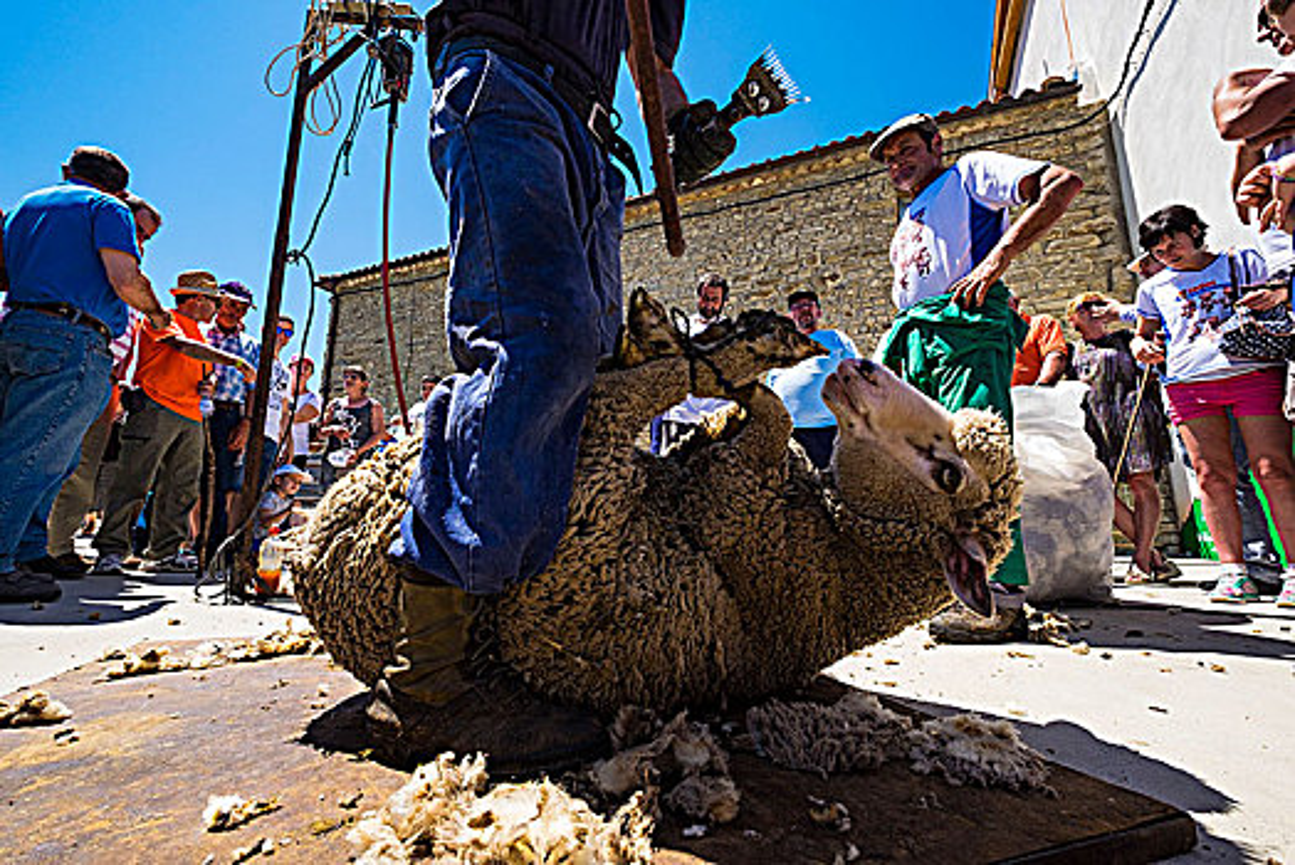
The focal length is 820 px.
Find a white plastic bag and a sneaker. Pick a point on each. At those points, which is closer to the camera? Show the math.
White plastic bag: pixel (1061, 497), depth ≈ 284.2 cm
Sneaker: pixel (979, 626), depth ≈ 230.4 cm
Comparison: 230.4 < 284.2
Answer: sneaker
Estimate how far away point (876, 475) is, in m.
1.46
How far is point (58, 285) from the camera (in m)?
2.80
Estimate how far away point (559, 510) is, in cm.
130.3
